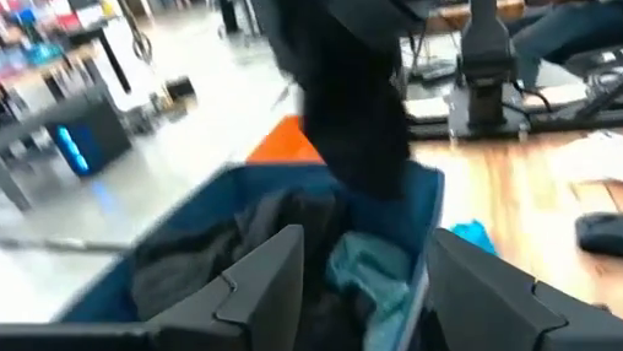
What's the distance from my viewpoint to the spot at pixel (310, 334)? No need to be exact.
It's 0.32 m away.

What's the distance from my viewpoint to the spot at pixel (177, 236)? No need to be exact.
It's 0.41 m away.

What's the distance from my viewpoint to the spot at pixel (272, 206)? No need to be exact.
It's 0.40 m away.

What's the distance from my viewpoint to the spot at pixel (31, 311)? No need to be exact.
It's 1.96 m away.

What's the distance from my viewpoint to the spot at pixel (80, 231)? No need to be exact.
It's 2.54 m away.

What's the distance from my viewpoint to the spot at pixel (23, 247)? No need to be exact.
It's 2.54 m away.

